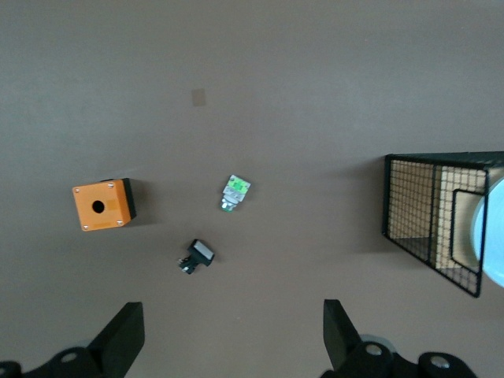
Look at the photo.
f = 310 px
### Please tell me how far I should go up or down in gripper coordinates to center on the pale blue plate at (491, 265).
Move the gripper 63 millimetres down.

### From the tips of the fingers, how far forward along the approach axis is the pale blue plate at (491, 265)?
The pale blue plate at (491, 265): 254 millimetres.

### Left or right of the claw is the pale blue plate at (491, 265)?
Right, as far as I can tell.

